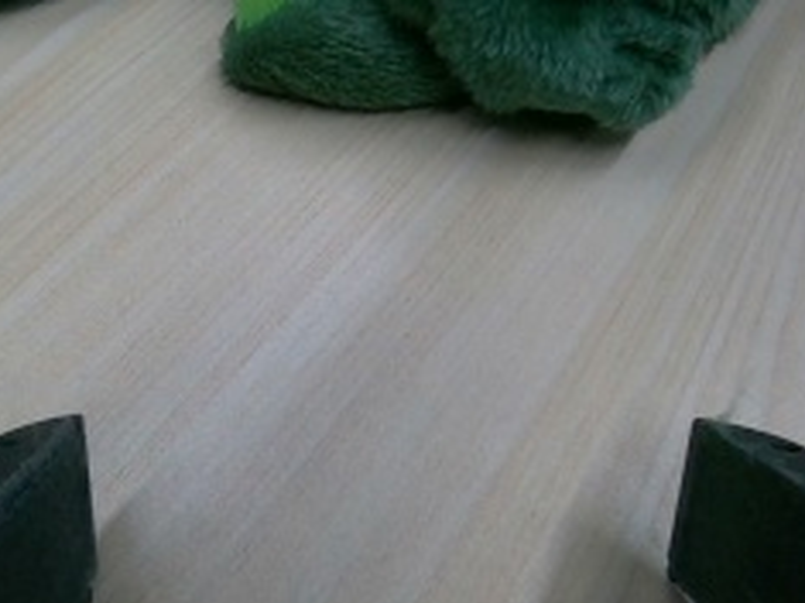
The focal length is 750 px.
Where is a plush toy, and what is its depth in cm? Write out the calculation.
Location: (594, 59)
Edge pixels: (224, 65), (697, 65)
Apparent span = 697 - 224 = 473 px
Physical span: about 8.6 cm
Distance = focal length * physical span / apparent span = 750 * 8.6 / 473 = 13.6 cm
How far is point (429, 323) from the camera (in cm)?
12.4
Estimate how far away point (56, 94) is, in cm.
14.7
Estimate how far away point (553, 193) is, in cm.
13.7
